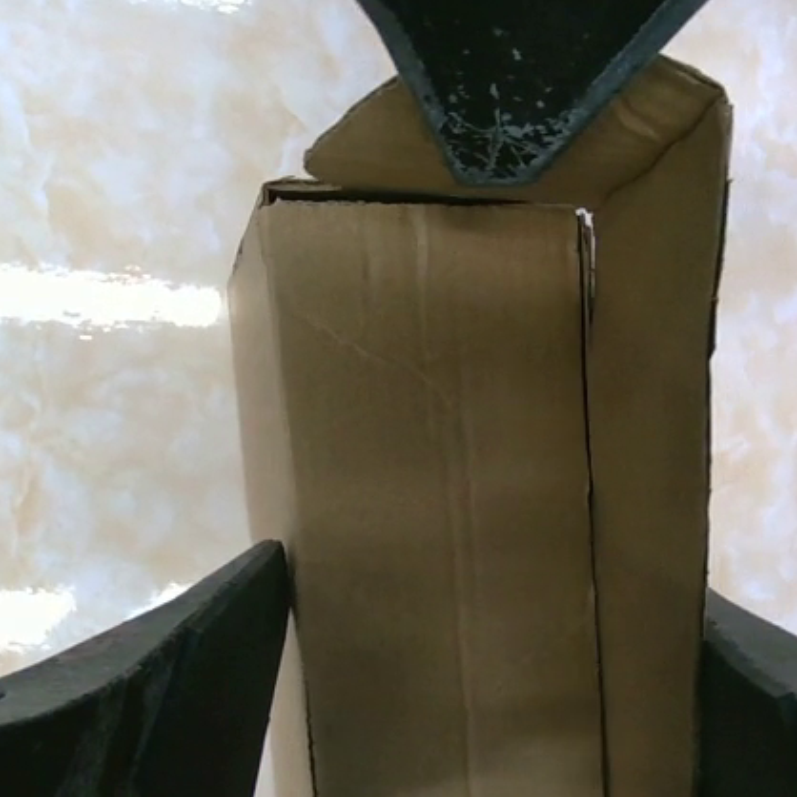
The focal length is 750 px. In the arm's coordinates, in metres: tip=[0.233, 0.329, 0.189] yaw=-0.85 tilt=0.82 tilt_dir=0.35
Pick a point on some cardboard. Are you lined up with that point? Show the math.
Cardboard: pixel (475, 368)
Spot straight below the gripper: (454, 557)
Offset right in the picture ~ -0.002 m
Offset up in the picture ~ 0.037 m
Picture right, in the arm's axes = (cos(yaw), sin(yaw)) = (cos(-0.85), sin(-0.85)) = (0.660, -0.751)
Picture up, in the arm's axes = (-sin(yaw), cos(yaw)) = (0.751, 0.660)
Move = offset right * picture right + offset up * picture up = -0.002 * (0.660, -0.751) + 0.037 * (0.751, 0.660) = (0.026, 0.026) m
Goal = tip + move = (0.233, 0.329) + (0.026, 0.026) = (0.259, 0.355) m
Distance to move = sqrt(0.026**2 + 0.026**2) = 0.037 m
Lined up (within 0.02 m)? 0.037 >= 0.02, so no
